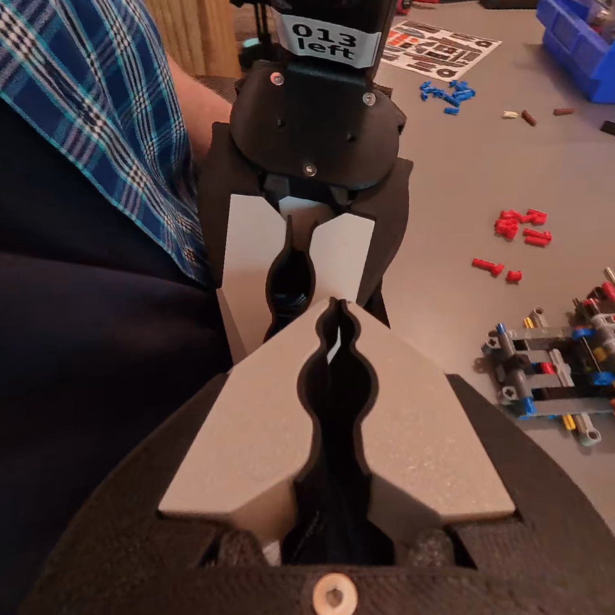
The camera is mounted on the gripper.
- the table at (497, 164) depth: 35.5cm.
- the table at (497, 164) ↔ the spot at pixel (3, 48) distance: 36.3cm.
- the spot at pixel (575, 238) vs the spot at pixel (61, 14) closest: The spot at pixel (61, 14).
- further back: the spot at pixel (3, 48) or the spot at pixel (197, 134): The spot at pixel (197, 134).
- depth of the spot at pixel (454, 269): 27.0cm.
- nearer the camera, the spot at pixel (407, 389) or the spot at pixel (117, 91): The spot at pixel (407, 389).
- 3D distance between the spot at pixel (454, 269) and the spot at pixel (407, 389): 20.7cm.
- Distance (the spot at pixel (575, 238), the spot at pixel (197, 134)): 28.9cm.
